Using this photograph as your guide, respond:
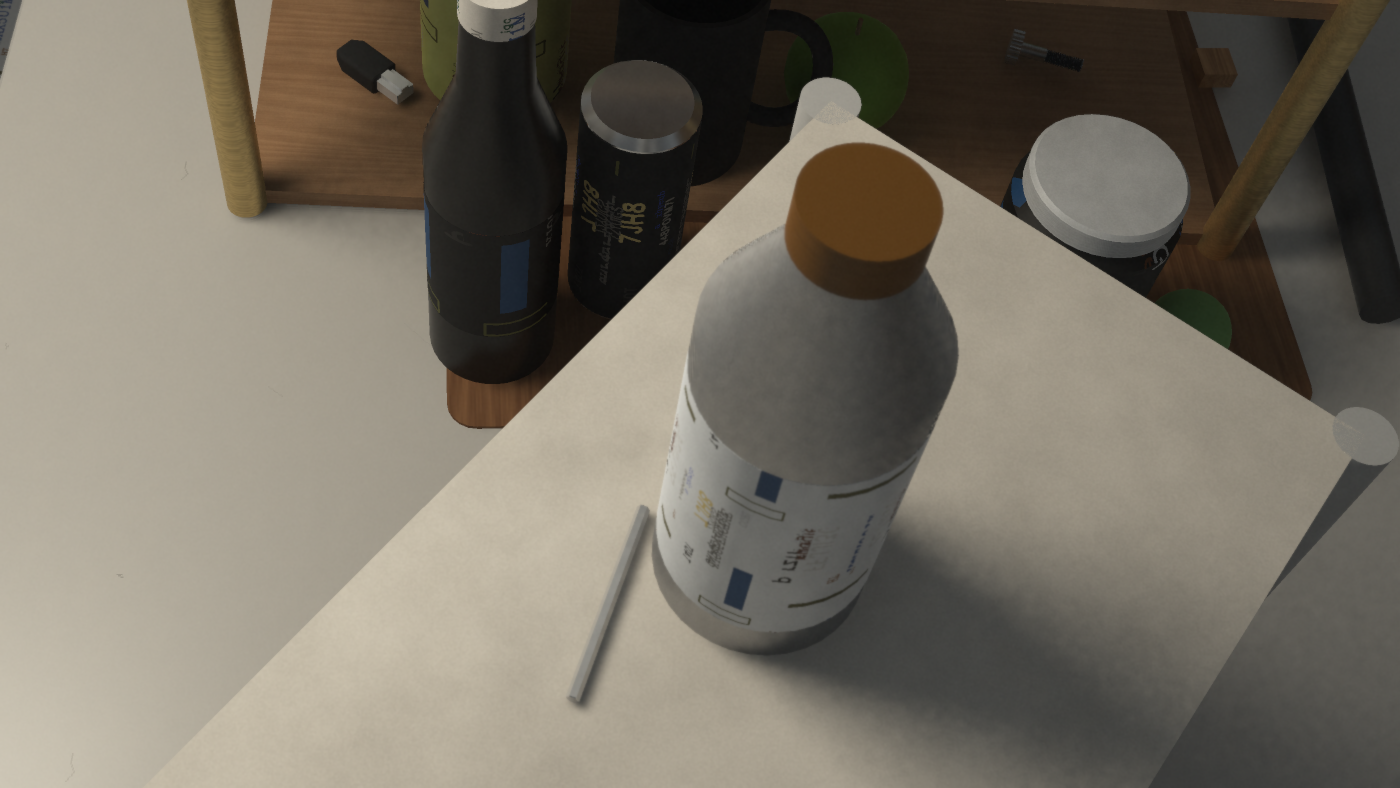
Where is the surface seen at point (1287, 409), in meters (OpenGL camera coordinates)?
(0.178, -0.005, -0.512)

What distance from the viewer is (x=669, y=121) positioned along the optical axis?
725 mm

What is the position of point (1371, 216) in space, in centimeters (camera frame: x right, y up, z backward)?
(35.4, 9.3, -89.0)

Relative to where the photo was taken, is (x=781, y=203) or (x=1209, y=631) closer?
(x=1209, y=631)

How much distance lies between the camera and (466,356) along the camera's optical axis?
0.785m

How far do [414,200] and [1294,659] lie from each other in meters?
0.474

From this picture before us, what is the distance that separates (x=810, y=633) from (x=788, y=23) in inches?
16.94

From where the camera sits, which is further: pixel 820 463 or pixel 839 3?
pixel 839 3

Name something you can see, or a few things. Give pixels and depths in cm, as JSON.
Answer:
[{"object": "bolt", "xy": [1038, 53], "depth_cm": 92.9}]

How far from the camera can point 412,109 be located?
2.867 feet

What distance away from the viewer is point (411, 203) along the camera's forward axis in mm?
848

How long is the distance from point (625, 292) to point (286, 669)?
397 millimetres

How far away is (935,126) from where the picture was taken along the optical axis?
0.908 m

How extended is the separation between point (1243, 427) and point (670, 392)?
173 mm

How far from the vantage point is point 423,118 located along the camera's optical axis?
0.871 metres

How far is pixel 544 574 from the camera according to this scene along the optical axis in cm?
45.5

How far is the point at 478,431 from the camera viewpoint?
0.789 m

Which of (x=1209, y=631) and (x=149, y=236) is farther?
(x=149, y=236)
